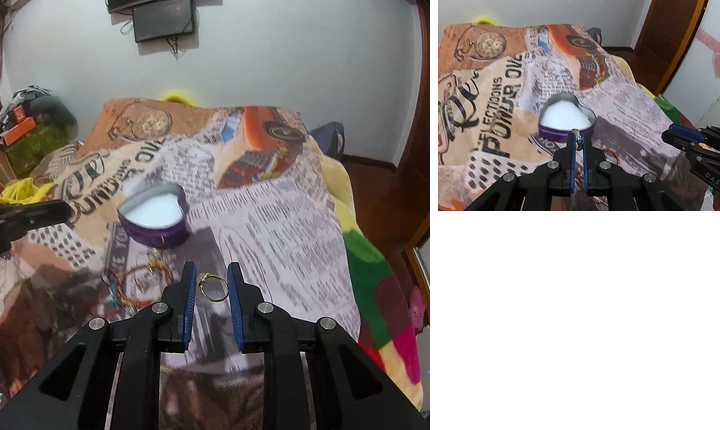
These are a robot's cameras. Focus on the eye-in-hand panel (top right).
the purple heart-shaped tin at pixel (x=566, y=117), width
(a) 10 cm (b) 7 cm (c) 5 cm
Answer: a
How far apart are the purple heart-shaped tin at pixel (x=566, y=117) and the bed at pixel (x=497, y=94) in real space, point to point?
(a) 44 cm (b) 27 cm (c) 73 cm (d) 16 cm
Answer: d
